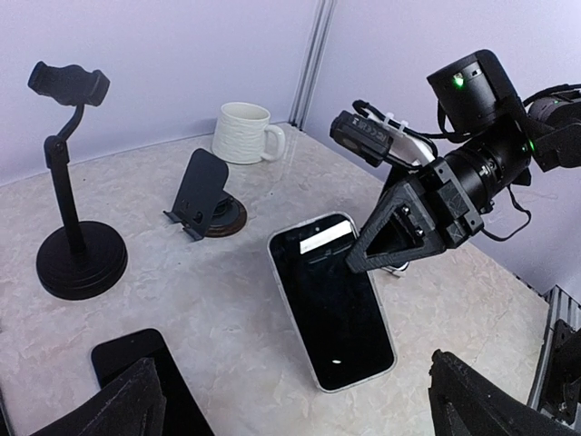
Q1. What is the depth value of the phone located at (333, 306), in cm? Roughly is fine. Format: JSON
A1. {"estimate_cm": 25}

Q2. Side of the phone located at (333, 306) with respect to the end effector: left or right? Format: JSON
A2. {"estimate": "right"}

